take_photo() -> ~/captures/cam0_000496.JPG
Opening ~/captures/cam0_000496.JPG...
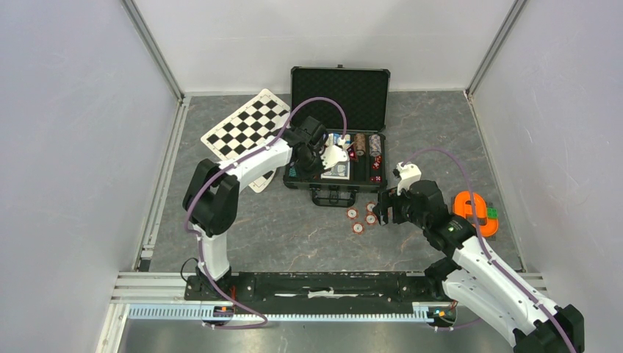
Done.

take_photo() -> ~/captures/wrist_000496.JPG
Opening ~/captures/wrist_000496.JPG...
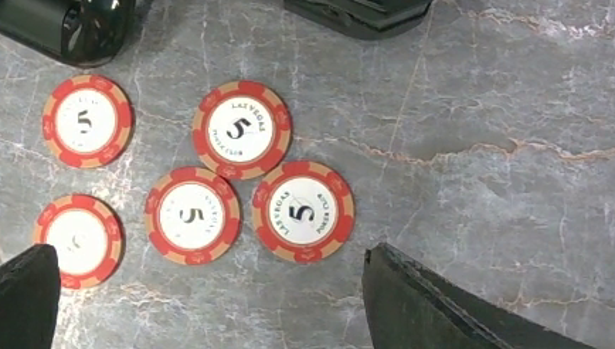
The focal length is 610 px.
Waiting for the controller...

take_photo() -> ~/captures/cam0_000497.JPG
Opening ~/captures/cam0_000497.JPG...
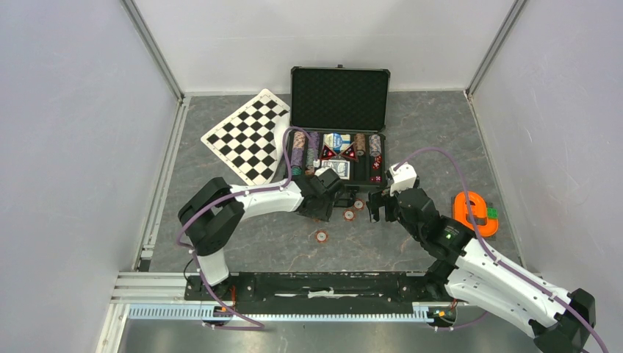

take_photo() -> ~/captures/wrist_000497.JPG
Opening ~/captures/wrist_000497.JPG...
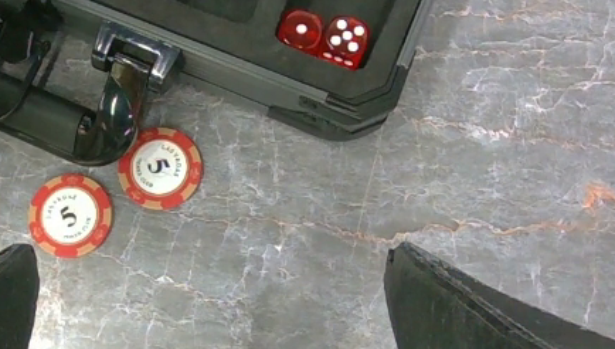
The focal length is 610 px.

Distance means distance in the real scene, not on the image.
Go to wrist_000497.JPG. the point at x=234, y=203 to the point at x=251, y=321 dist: 5.5 cm
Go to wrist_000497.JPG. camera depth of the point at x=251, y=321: 27.6 cm
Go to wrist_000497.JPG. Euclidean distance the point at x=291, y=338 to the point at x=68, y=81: 16.4 cm
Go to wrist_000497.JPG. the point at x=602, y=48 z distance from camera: 32.4 cm
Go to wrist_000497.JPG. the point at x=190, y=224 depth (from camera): 28.3 cm
